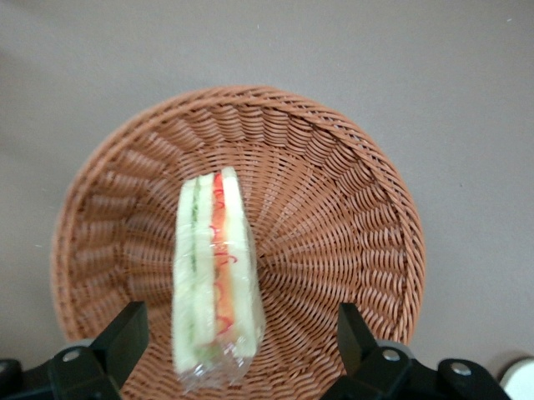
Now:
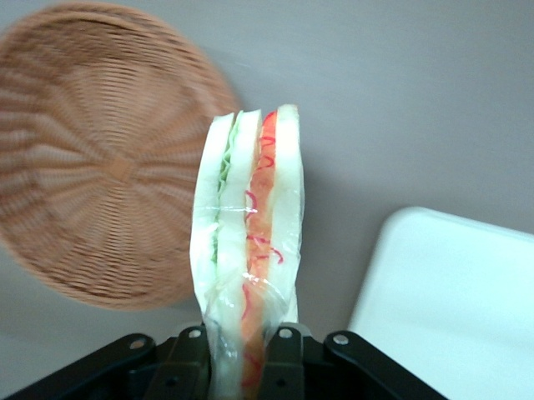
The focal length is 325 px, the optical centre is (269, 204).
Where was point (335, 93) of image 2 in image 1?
[479, 230]
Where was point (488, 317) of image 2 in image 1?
out of view
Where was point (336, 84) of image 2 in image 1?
[483, 222]
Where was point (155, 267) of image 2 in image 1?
[249, 387]
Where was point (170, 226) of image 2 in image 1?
[278, 339]
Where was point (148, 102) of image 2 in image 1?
[295, 199]
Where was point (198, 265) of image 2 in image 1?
moved
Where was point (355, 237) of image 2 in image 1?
hidden
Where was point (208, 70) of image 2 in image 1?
[404, 195]
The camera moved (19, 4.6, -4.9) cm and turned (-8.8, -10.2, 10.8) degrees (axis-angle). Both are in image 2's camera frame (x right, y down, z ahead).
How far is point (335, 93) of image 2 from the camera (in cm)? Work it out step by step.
Match in image 1: (479, 230)
Lens distortion: small
Without the rotation = (479, 230) rotated by (8.8, 10.2, -10.8) degrees = (572, 128)
Parallax in x = 572 - 335 = 237 px
Pixels from centre = 572 - 269 = 303 px
Depth = (focal length · move right - pixels from centre · move ahead) / parallax = (325 · 19 - 303 · (-4.9)) / 237 = (6175 - (-1484.7)) / 237 = 7659.7 / 237 = 32.3 cm
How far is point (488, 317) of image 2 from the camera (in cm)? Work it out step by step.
Match in image 1: out of view, so can't triangulate
Estimated depth ≈ 35.5 cm
